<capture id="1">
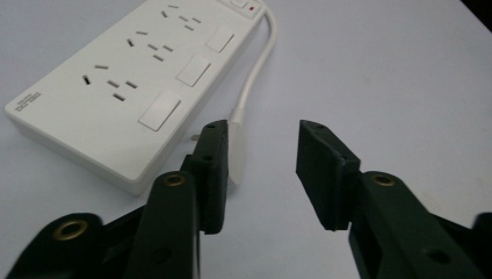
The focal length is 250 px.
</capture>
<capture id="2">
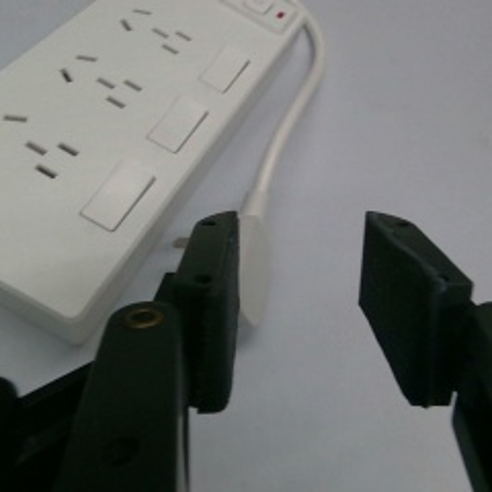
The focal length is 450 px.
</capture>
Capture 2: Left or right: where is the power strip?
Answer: Left.
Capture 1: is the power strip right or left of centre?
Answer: Left.
